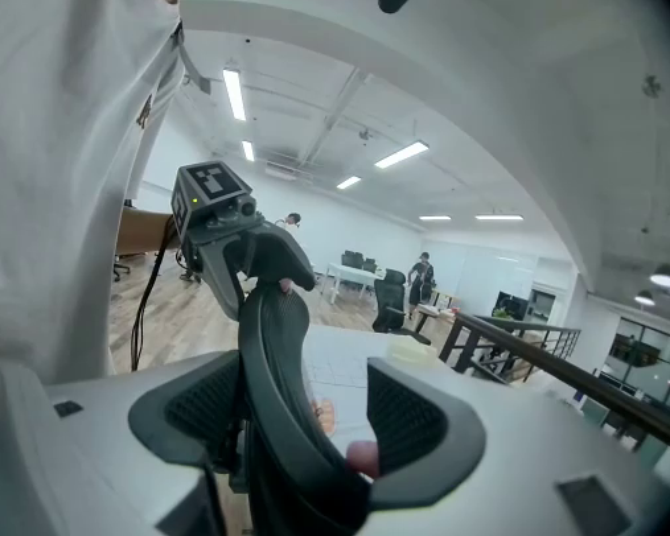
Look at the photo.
In the actual world, the point at column 175, row 139 is how far from the point at column 345, row 207?

443 cm

How far into the scene is the point at column 175, row 156, counting from the camera?

299 cm

what depth is the point at column 431, row 361 at

84 cm

Could you check if the point at column 353, row 351 is closer to the camera than 50 cm? Reply YES or NO.

NO

In this photo, does the point at column 296, row 140 lie less than 200 cm from the point the shot was taken from? Reply YES or NO.

NO

Measure the point at column 483, row 312 to the point at column 353, row 351, straight line.

532 cm

How far from the camera would you say the point at column 175, row 139 is?

276 cm

